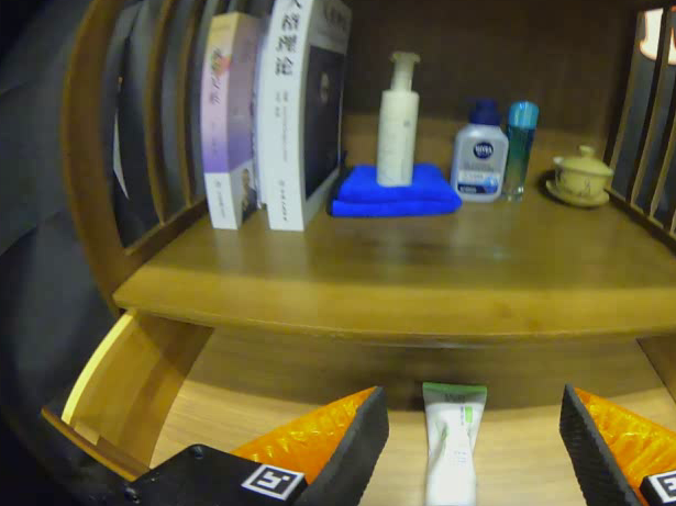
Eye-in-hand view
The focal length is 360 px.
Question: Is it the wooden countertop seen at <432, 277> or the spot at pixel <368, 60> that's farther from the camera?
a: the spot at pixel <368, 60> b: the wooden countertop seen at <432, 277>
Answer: a

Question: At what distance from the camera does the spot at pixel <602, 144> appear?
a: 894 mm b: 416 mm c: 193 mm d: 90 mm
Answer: b

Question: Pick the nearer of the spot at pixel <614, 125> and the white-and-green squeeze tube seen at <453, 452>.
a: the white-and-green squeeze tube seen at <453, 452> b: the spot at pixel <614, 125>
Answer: a

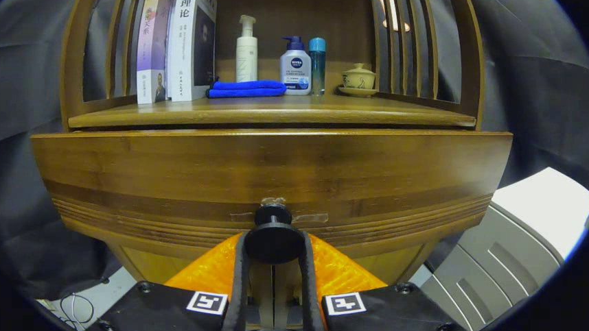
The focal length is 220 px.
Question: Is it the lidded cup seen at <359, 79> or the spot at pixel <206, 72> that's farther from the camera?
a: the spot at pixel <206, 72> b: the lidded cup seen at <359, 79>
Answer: b

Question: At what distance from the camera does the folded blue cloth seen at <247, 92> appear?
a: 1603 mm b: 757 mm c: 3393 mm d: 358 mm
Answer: d

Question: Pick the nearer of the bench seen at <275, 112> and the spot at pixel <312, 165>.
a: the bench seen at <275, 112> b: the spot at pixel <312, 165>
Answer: b

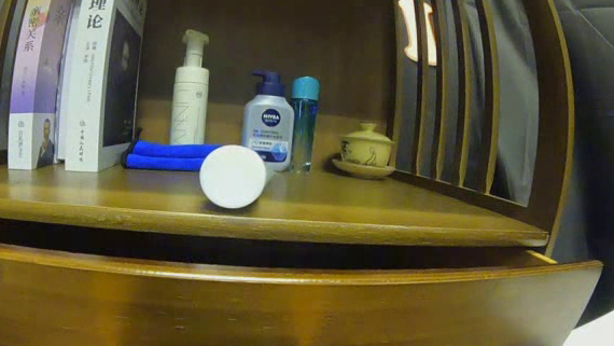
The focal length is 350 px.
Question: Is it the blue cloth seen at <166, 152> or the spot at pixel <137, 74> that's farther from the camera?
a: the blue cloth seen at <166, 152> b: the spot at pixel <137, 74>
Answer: b

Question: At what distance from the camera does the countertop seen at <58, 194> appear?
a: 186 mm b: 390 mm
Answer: a

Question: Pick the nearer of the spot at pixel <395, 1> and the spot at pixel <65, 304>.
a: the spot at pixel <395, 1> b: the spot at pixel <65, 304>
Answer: b

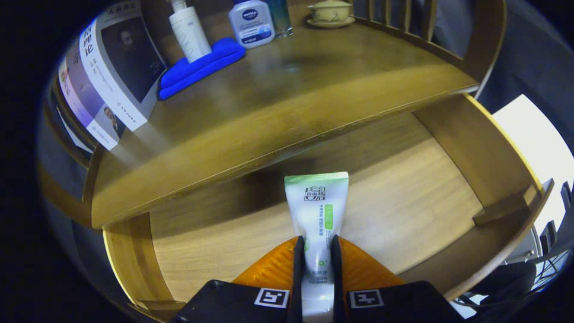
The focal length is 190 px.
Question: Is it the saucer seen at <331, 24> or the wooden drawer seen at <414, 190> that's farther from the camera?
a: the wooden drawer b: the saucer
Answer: b

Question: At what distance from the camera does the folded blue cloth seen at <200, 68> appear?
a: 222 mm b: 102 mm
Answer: a

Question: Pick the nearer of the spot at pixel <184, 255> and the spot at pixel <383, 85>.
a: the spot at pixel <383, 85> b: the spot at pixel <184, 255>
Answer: a

